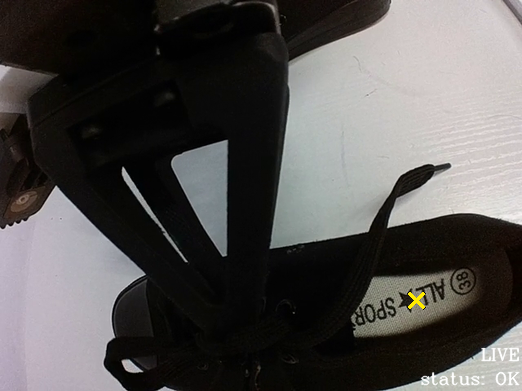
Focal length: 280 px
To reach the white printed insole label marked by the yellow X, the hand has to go right.
